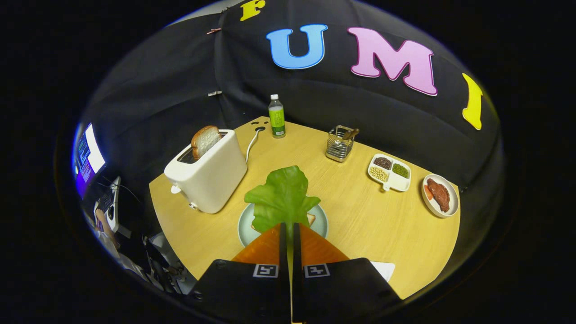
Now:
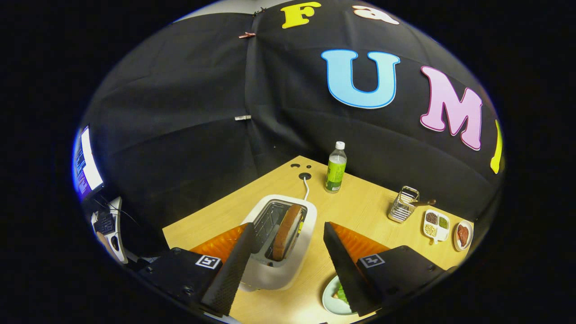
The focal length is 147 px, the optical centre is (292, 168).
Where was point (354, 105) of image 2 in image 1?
[293, 68]
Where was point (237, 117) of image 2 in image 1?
[209, 93]
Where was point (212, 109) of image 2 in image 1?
[189, 90]
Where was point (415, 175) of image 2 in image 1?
[363, 122]
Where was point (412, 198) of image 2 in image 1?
[346, 135]
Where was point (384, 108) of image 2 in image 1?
[318, 66]
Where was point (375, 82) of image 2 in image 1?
[307, 47]
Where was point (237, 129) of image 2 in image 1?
[210, 103]
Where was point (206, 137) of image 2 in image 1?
[186, 112]
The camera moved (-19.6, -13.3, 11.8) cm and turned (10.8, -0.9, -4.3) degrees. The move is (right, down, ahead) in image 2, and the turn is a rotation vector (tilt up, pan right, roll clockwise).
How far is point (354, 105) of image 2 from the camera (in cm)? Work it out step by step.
Same point in image 1: (293, 68)
Lens distortion: too large to triangulate
Estimated depth ≈ 51.9 cm
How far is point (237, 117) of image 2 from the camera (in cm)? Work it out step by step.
Same point in image 1: (209, 93)
Lens distortion: too large to triangulate
Estimated depth ≈ 78.8 cm
